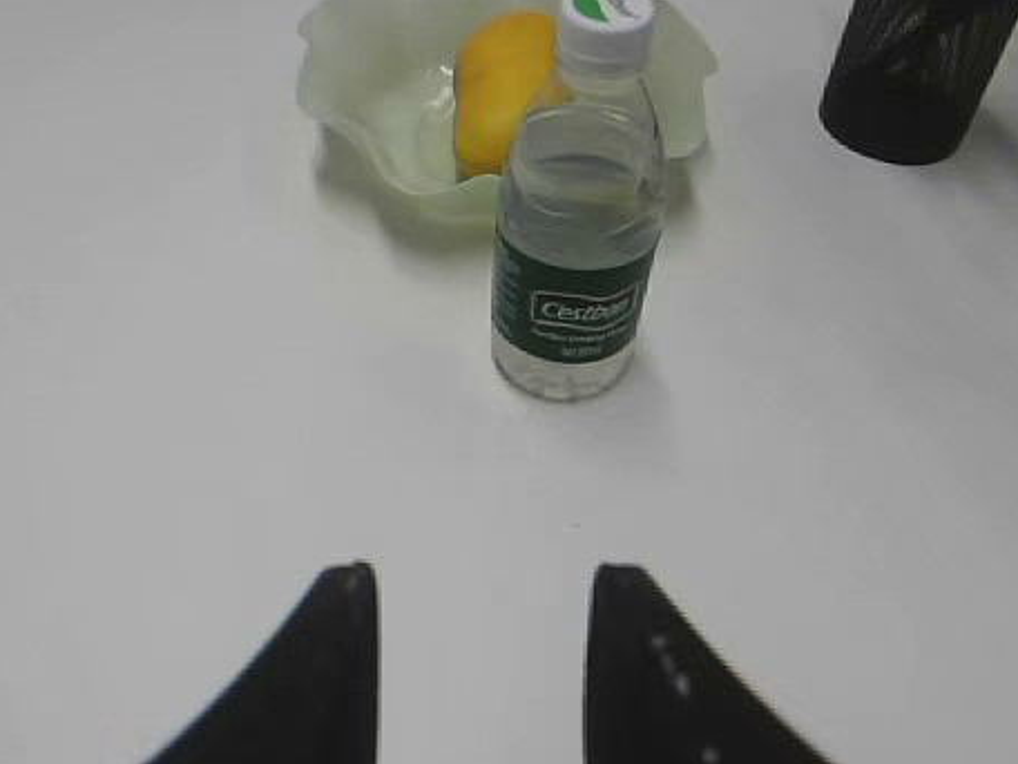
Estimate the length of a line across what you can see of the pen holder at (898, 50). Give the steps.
Physical span ~ 7.2 cm
Edge pixels: (851, 14), (996, 60)
Span in pixels = sqrt((996 - 851)**2 + (60 - 14)**2) = 152 px
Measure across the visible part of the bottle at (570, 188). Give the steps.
Physical span ~ 5.7 cm
Edge pixels: (503, 182), (659, 197)
Span in pixels = sqrt((659 - 503)**2 + (197 - 182)**2) = 157 px
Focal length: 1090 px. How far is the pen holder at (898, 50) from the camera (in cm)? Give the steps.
Depth = focal length * physical span / span in pixels = 1090 * 7.2 / 152 = 51.6 cm
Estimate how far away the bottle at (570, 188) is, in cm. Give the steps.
Depth = focal length * physical span / span in pixels = 1090 * 5.7 / 157 = 39.6 cm
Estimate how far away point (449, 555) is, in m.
0.41
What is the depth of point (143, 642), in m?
0.38
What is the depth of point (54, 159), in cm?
56.3
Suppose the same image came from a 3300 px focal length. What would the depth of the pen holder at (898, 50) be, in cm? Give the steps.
Depth = focal length * physical span / span in pixels = 3300 * 7.2 / 152 = 156.3 cm
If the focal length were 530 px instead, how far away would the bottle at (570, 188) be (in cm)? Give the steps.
Depth = focal length * physical span / span in pixels = 530 * 5.7 / 157 = 19.2 cm
